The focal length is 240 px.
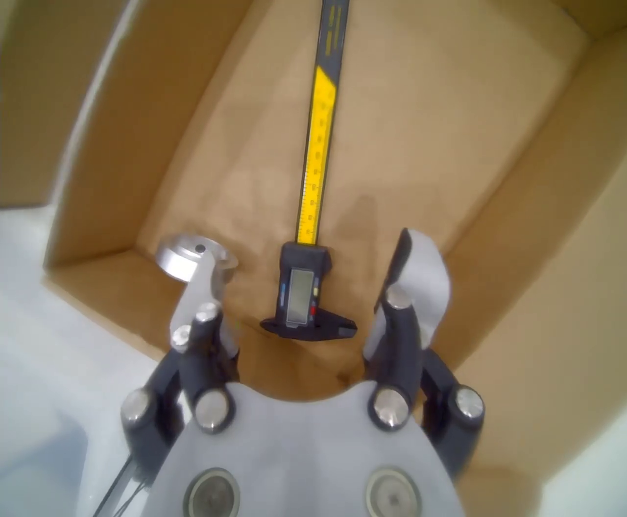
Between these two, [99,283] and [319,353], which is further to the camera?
[319,353]

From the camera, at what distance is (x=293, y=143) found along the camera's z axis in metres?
0.157

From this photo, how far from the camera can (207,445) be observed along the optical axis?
0.171ft

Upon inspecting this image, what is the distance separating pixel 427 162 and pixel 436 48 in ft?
0.231

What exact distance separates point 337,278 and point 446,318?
74 millimetres

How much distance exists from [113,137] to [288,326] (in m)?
0.152

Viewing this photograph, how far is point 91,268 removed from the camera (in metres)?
0.142

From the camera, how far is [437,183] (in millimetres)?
156

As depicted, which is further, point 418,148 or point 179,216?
point 179,216

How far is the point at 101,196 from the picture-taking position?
0.130m

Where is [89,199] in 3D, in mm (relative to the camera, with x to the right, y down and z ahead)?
(-118, -28, 124)

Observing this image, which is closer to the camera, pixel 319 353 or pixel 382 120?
pixel 382 120

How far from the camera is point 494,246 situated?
0.131 metres

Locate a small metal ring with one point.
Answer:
(182, 257)

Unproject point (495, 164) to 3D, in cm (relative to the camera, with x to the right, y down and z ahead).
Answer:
(12.7, -5.8, 15.0)

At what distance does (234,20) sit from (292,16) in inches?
1.42

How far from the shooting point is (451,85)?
142mm

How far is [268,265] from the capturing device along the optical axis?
6.98 inches
